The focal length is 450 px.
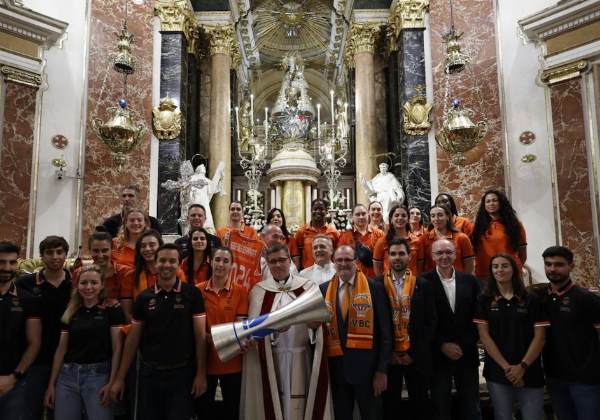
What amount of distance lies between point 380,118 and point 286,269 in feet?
32.8

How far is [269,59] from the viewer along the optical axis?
21226mm

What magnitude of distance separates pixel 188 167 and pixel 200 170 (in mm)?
268

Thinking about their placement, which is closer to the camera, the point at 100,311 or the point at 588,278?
the point at 100,311

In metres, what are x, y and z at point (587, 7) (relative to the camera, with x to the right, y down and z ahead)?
(5.10, -3.59, 8.58)

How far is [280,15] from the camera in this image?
18307 mm

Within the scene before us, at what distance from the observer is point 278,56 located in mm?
21101

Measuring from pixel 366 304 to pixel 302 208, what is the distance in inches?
348

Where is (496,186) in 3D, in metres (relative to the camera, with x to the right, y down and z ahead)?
(3.99, -0.47, 9.54)

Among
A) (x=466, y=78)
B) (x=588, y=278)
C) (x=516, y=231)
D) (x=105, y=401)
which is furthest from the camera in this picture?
(x=466, y=78)

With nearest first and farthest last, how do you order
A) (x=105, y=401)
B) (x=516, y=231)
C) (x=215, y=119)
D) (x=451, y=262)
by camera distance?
(x=105, y=401), (x=451, y=262), (x=516, y=231), (x=215, y=119)

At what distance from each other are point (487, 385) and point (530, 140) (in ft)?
22.5

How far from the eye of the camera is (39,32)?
8.88 m

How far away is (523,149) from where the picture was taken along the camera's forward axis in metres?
9.35

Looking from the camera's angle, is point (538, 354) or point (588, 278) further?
point (588, 278)

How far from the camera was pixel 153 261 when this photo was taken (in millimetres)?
3882

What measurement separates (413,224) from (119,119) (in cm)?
643

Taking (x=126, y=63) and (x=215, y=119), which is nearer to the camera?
(x=126, y=63)

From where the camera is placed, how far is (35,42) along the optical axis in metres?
8.91

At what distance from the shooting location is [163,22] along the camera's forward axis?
35.8 feet

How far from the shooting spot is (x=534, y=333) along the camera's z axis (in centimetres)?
357

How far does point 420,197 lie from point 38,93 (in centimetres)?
827

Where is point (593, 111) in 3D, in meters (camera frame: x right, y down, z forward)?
(5.29, -1.77, 8.63)
